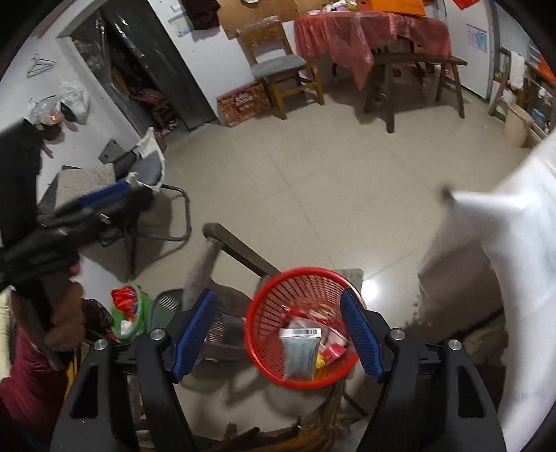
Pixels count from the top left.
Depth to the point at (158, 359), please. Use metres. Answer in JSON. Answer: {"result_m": 0.064}
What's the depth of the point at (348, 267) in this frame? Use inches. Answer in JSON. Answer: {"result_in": 30.6}
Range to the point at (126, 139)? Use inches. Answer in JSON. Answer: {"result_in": 59.0}
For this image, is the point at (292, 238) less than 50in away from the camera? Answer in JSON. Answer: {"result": true}
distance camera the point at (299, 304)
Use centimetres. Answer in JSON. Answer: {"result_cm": 43.1}
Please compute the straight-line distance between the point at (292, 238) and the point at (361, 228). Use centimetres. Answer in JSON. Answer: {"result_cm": 29.9}
